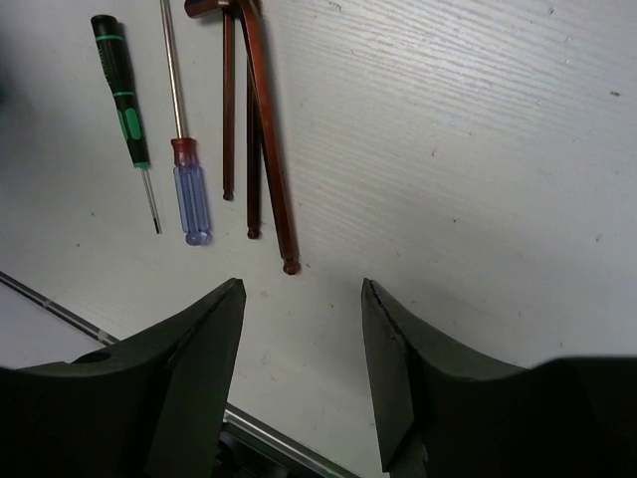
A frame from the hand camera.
A cursor meant for the thin screwdriver at pixel <106, 30> was placed on the hex key at pixel <284, 231> by mistake. Which direction, as seen in this photo, corrects it: right or left? -> left
If a caption for this image read 'the thin screwdriver at pixel <106, 30> is on the right, the hex key at pixel <284, 231> is on the left', would the caption contain an error? -> yes
